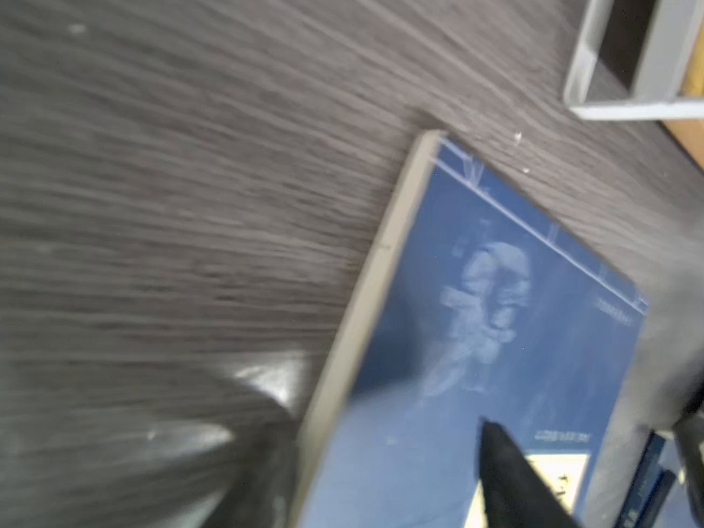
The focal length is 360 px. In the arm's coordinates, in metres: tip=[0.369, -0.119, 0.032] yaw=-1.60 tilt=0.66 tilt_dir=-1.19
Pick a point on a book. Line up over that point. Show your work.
Book: pixel (491, 322)
Spot straight below the gripper: (372, 436)
Gap right in the picture: about 0.046 m
Gap up in the picture: about 0.020 m
Picture right, in the arm's axes = (cos(yaw), sin(yaw)) = (cos(-1.60), sin(-1.60)) = (-0.029, -1.000)
Picture up, in the arm's axes = (-sin(yaw), cos(yaw)) = (1.000, -0.029)
Move = gap right * picture right + gap up * picture up = 0.046 * (-0.029, -1.000) + 0.020 * (1.000, -0.029) = (0.019, -0.047) m
Target = tip + move = (0.369, -0.119) + (0.019, -0.047) = (0.388, -0.166) m
Length of the move = sqrt(0.019^2 + (-0.047)^2) = 0.051 m
Lined up before the move (within 0.02 m)? 0.051 >= 0.02, so no
